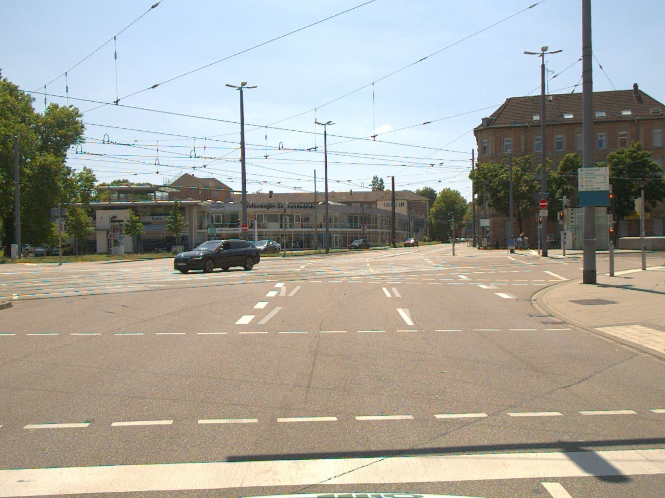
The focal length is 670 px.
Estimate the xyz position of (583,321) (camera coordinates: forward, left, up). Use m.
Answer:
(13.28, -4.97, -1.36)

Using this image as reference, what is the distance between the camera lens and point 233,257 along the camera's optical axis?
32.9 m

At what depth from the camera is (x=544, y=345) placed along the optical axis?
33.8 feet

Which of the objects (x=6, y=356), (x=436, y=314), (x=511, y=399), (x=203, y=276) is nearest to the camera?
(x=511, y=399)

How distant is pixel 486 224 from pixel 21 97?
5606 centimetres

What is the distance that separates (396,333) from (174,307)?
6.60 meters

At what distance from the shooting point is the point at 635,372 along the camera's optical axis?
8.03 meters

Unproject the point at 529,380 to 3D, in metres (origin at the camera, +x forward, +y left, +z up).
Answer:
(7.67, -2.26, -1.43)

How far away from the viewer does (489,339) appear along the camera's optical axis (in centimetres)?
1087

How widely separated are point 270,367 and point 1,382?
3.00 m

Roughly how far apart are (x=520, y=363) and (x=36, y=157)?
227 ft

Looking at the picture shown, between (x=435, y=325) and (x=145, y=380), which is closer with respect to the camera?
(x=145, y=380)

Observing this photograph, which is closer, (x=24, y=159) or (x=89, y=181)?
(x=24, y=159)

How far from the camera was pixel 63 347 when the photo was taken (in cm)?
984

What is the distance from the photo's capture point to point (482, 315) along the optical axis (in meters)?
14.4

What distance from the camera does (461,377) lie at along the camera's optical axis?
7.75 metres

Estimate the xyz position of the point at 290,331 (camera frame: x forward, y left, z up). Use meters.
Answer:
(11.80, 0.74, -1.38)

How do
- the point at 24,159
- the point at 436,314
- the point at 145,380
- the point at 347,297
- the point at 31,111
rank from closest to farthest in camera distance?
the point at 145,380 → the point at 436,314 → the point at 347,297 → the point at 24,159 → the point at 31,111

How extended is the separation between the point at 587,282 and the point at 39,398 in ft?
65.1

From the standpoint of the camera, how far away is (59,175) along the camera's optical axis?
238 ft

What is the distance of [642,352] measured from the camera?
971 centimetres

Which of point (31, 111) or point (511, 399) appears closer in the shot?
point (511, 399)

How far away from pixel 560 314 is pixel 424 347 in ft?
18.9
